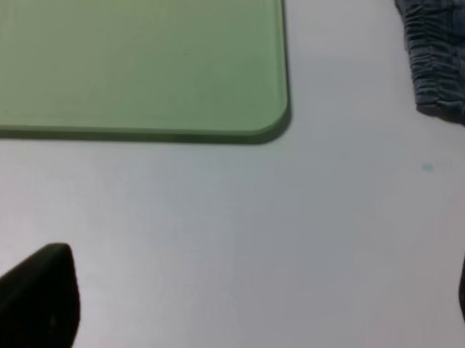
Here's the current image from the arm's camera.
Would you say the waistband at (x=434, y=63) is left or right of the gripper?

Hmm, right.

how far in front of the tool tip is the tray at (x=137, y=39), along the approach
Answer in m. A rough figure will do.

Around 0.28 metres forward.

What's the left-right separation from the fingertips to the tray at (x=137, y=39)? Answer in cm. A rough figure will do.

8 centimetres to the left, roughly.

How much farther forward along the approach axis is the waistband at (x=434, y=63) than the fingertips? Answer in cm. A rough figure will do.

It's 27 centimetres.

